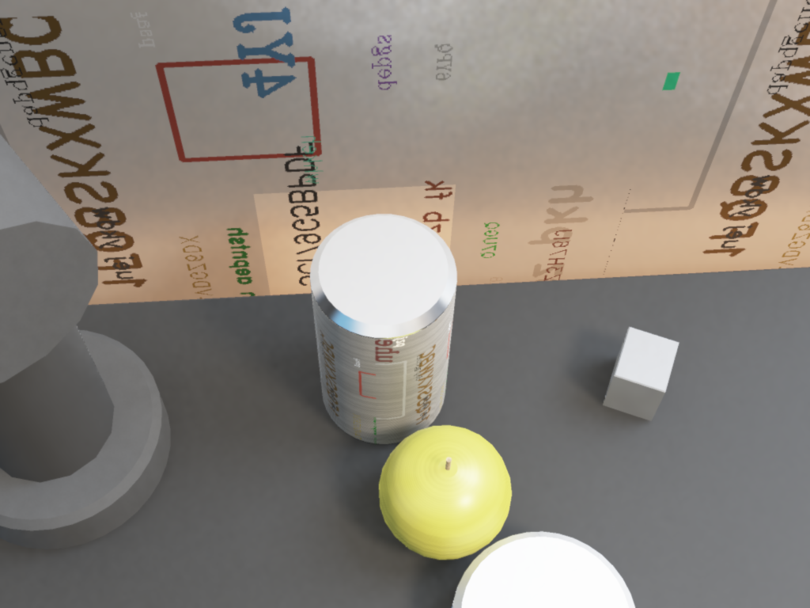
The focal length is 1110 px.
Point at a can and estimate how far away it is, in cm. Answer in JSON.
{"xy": [383, 325], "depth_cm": 48.2}
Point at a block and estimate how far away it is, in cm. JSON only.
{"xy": [641, 374], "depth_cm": 57.0}
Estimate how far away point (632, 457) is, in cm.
58.4
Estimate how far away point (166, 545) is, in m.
0.556
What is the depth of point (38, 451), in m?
0.508
